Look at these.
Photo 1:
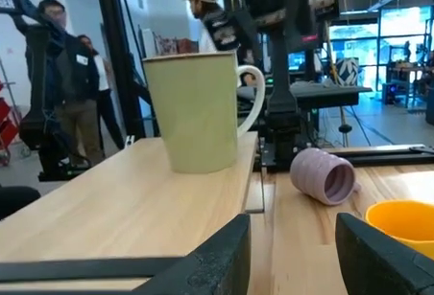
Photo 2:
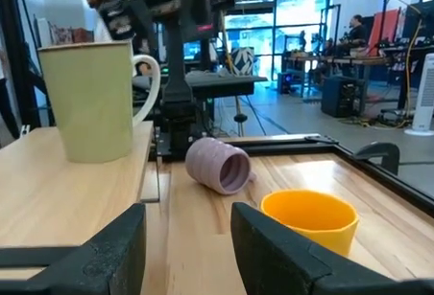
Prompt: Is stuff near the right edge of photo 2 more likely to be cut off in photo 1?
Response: yes

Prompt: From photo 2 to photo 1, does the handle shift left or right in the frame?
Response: right

